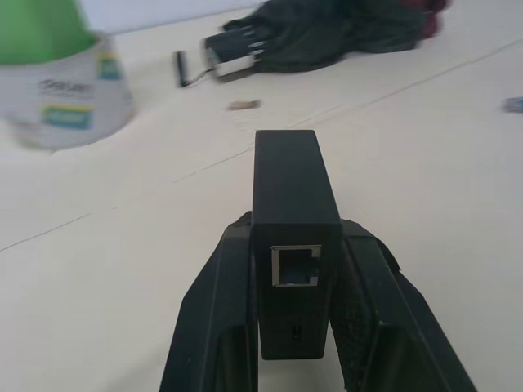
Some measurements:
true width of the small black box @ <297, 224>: 1.9cm.
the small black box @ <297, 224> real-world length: 6.8cm.
